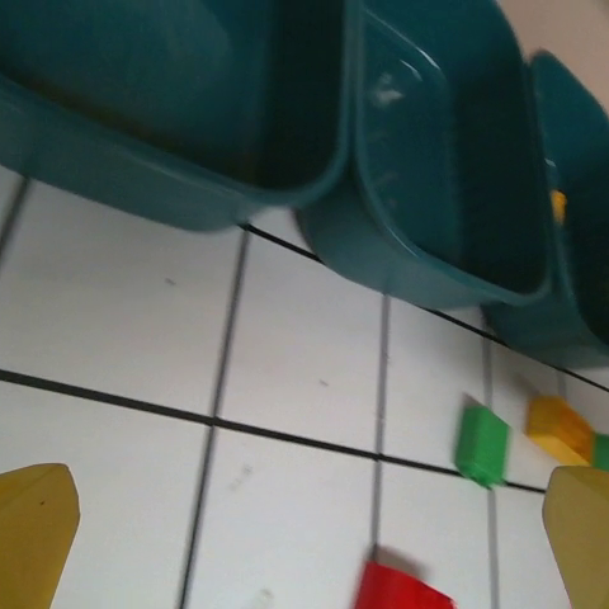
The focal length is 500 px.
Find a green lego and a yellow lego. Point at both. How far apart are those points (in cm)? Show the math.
Green lego: at (481, 447), depth ≈ 30.1 cm
Yellow lego: at (557, 430), depth ≈ 34.3 cm
Difference across the image ≈ 6.8 cm
Depth difference = 34.3 − 30.1 = 4.2 cm
Total distance = √(difference across the image² + depth difference²) = √(6.8² + 4.2²) = 8.0 cm
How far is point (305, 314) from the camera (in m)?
0.267
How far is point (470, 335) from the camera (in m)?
0.348
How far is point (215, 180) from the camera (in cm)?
17.4
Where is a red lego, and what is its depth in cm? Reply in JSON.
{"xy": [386, 589], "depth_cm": 23.6}
